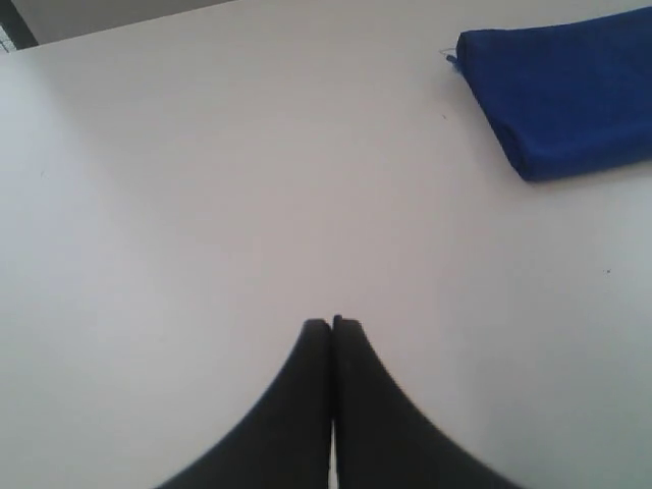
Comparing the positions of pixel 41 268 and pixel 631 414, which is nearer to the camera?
pixel 631 414

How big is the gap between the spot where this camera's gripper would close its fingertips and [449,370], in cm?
16.3

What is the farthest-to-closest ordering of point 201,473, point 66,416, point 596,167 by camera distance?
point 596,167 > point 66,416 > point 201,473

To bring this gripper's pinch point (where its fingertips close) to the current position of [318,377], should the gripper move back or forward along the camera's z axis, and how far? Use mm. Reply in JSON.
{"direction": "back", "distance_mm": 31}

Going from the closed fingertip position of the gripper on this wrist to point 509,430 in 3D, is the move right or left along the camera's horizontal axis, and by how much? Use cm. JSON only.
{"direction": "right", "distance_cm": 8.5}

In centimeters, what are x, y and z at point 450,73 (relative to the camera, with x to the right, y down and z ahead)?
(11.7, -13.7, 46.6)

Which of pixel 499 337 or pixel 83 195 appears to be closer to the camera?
pixel 499 337

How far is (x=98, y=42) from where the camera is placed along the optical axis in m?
0.677

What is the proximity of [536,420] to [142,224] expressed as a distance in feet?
0.980

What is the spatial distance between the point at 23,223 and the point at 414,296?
32.6cm

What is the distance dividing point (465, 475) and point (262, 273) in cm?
27.7

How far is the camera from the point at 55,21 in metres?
0.754

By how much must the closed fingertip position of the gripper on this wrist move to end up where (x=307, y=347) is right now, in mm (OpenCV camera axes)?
(-5, -7, -20)

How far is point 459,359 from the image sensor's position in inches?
10.48

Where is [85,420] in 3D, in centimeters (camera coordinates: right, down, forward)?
(-13.1, 10.9, 27.8)

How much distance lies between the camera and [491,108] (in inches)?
15.46

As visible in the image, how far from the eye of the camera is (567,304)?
0.913 feet

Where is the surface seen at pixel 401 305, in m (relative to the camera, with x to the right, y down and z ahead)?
(0.046, 0.049, 0.296)

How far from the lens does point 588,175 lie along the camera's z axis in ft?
1.127

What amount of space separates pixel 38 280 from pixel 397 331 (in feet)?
0.857

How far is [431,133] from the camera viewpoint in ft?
1.334

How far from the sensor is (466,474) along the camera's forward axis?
0.202 feet

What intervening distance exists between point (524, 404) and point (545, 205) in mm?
141

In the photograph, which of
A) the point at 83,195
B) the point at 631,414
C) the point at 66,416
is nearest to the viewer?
the point at 631,414

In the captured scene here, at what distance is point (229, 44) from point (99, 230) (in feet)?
1.001

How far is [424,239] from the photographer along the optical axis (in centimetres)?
32.9
